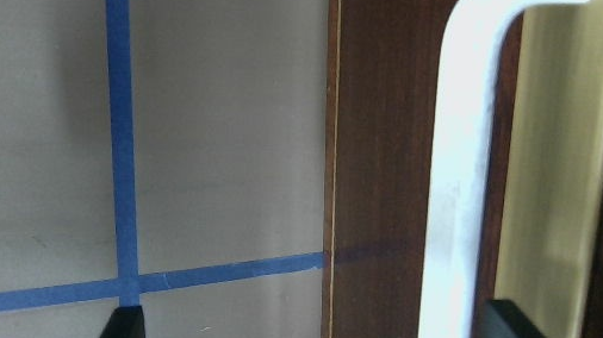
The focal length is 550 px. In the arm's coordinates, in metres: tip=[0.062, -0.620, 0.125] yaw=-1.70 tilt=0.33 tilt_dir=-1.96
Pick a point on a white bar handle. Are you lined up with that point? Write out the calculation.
White bar handle: at (466, 186)
Spot straight below the gripper: (212, 185)
Error right in the image: about 0.031 m
Error up in the image: about 0.044 m
Image right, in the arm's axes = (cos(yaw), sin(yaw)) = (cos(-1.70), sin(-1.70)) = (-0.129, -0.992)
Image up, in the arm's axes = (-sin(yaw), cos(yaw)) = (0.992, -0.129)
Move = error right * image right + error up * image up = 0.031 * (-0.129, -0.992) + 0.044 * (0.992, -0.129) = (0.040, -0.036) m
New position = tip + move = (0.062, -0.620) + (0.040, -0.036) = (0.102, -0.656) m
Distance to move = sqrt(0.040^2 + (-0.036)^2) = 0.054 m
Lined up (within 0.02 m)? 0.054 >= 0.02, so no
